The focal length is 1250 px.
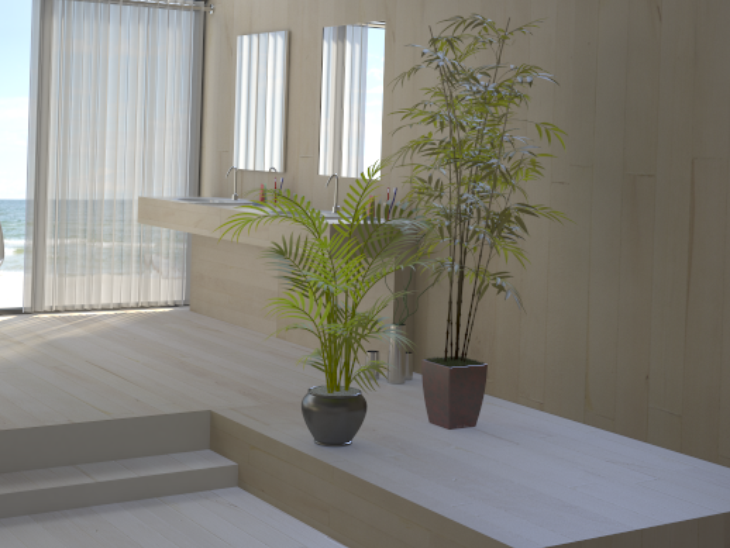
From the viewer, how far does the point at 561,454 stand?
4.95 meters

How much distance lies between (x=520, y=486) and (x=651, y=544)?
548 mm

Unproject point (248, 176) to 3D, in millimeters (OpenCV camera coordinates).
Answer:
(-751, -628, 8019)

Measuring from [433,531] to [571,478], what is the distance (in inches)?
27.8

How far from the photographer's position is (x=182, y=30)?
827 cm

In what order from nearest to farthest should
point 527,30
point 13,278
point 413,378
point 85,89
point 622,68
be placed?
point 622,68 → point 527,30 → point 413,378 → point 85,89 → point 13,278

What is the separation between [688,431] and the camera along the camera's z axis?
16.4 ft

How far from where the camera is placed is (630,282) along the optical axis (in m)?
5.22

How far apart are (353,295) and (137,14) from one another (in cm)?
399

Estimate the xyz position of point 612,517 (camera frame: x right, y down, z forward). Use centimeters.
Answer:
(80, 78, 414)

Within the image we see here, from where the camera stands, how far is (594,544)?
3.93m

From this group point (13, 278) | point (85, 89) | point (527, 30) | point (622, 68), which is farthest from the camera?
point (13, 278)

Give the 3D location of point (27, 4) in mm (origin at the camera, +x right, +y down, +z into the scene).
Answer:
(-4833, -3842, 17505)

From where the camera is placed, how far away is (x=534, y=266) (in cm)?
572

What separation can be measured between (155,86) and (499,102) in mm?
3487

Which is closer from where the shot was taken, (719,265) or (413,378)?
(719,265)

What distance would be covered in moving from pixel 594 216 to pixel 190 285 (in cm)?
377

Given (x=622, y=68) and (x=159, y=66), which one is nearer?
(x=622, y=68)

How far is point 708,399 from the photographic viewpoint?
491 centimetres

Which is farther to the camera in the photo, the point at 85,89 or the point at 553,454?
the point at 85,89

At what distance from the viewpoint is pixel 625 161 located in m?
5.22

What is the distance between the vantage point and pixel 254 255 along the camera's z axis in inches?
303

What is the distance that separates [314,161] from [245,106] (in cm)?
91
